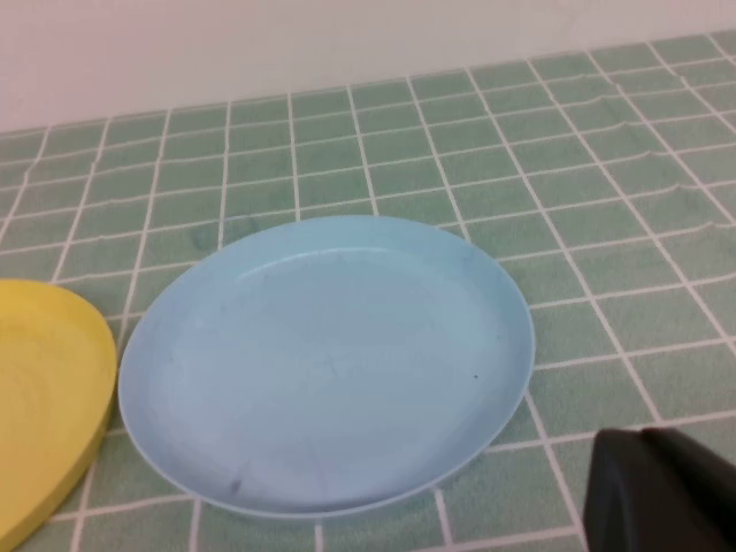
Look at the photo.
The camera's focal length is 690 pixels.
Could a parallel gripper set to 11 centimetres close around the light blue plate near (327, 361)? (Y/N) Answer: N
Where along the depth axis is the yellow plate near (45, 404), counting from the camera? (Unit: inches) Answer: It's 13.0 inches away.
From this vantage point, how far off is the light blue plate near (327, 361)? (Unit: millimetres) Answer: Maybe 335 millimetres.
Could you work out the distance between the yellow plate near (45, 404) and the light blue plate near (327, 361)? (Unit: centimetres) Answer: Somewhere around 13.4 centimetres.
